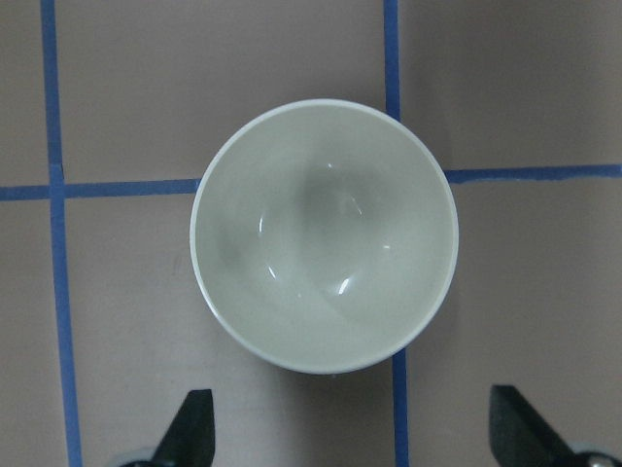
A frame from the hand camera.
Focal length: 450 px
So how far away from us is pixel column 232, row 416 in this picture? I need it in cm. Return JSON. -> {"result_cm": 33.0}
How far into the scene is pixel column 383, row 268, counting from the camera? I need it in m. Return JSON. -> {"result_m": 0.307}
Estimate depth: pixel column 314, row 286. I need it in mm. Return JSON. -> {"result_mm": 326}
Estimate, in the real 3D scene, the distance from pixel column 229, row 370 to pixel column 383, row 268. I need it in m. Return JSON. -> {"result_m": 0.134}
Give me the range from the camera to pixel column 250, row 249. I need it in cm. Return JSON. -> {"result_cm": 31.8}
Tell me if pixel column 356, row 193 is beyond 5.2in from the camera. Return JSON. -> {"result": true}
